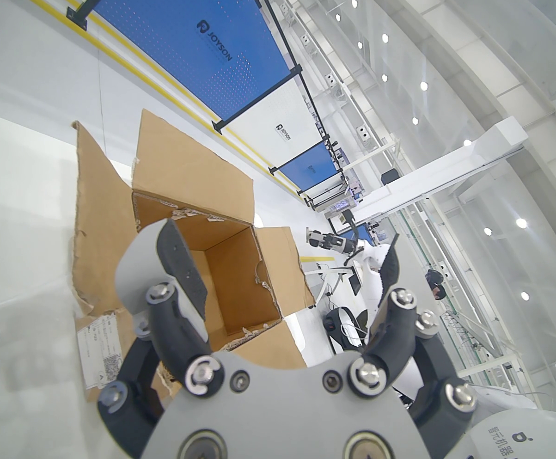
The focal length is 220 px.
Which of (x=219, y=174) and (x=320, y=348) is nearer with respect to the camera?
(x=219, y=174)

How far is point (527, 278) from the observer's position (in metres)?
5.285

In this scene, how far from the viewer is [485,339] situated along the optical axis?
610.0 centimetres

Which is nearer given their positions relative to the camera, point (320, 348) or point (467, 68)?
point (320, 348)

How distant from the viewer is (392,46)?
6.228 metres

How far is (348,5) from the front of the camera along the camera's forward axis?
6621 mm

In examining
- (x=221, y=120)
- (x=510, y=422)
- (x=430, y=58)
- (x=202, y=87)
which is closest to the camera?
(x=510, y=422)

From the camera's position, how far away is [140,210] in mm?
334

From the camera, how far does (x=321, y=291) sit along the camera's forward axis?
312.5 centimetres

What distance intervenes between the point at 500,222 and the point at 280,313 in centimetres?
813.1

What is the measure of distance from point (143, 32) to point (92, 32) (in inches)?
13.15

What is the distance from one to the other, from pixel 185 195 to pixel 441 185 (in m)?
6.734

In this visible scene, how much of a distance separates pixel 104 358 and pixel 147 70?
89.73 inches

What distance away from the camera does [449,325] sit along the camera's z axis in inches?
268.08

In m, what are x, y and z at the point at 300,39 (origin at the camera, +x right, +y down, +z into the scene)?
(0.635, -5.628, 6.232)

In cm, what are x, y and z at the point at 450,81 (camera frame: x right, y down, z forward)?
(459.5, -397.8, 534.5)

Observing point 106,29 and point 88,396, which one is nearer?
point 88,396

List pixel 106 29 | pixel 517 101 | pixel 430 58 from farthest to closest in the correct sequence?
pixel 430 58, pixel 517 101, pixel 106 29

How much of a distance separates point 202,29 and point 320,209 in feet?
15.611

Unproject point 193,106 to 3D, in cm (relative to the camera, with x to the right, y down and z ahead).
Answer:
(-87.9, -128.6, 227.2)

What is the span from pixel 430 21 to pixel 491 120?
3093mm

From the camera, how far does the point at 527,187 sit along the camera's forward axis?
478.0 cm

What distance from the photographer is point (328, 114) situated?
6.673m
